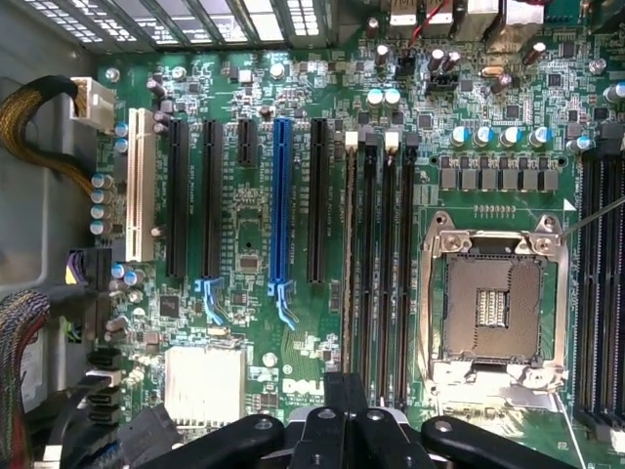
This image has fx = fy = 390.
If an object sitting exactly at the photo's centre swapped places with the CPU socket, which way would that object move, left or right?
right
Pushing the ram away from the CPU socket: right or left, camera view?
left
